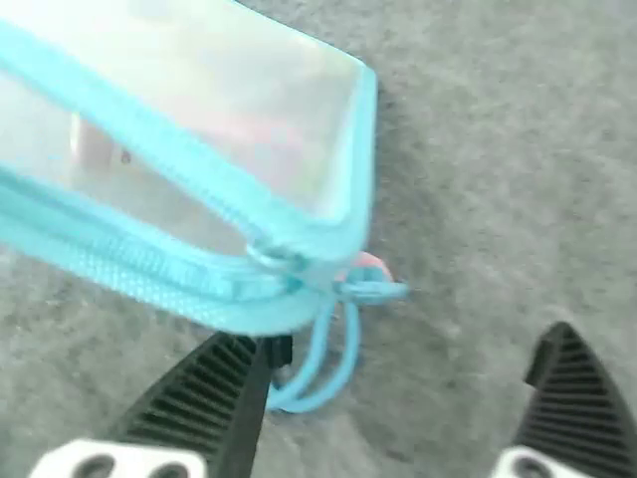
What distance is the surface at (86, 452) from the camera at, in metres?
around 0.072 metres

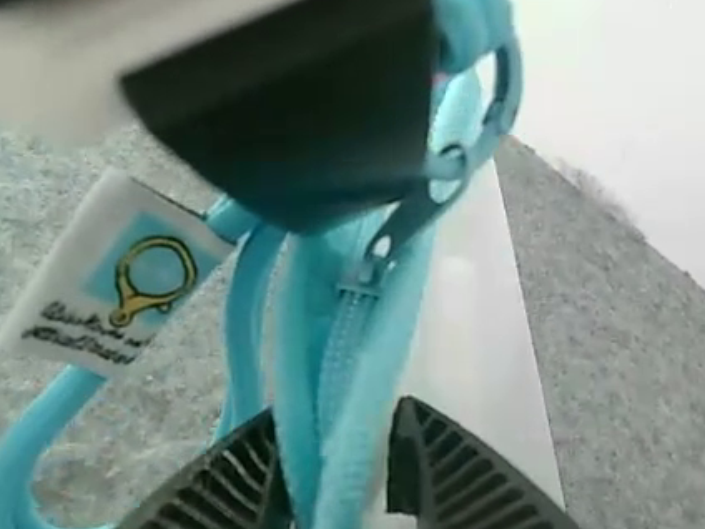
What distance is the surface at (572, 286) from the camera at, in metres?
around 0.385 metres

